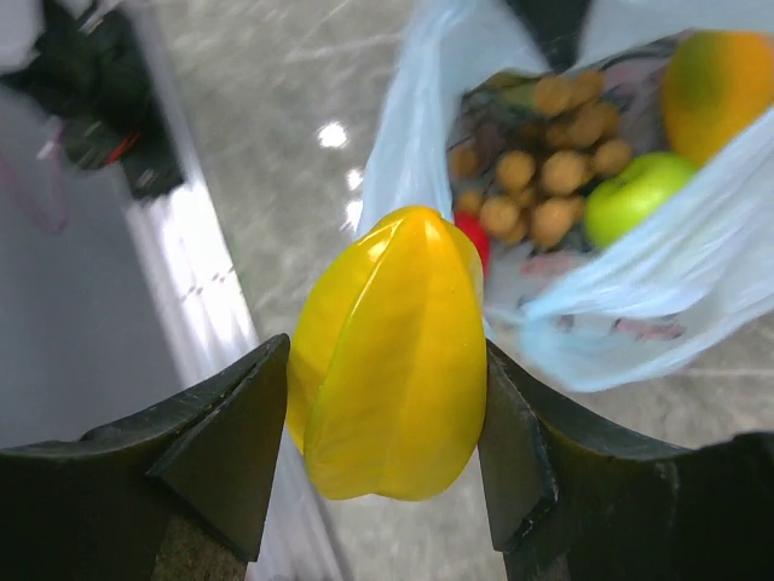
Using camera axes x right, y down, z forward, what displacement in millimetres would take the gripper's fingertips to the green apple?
[161, -78, 159]
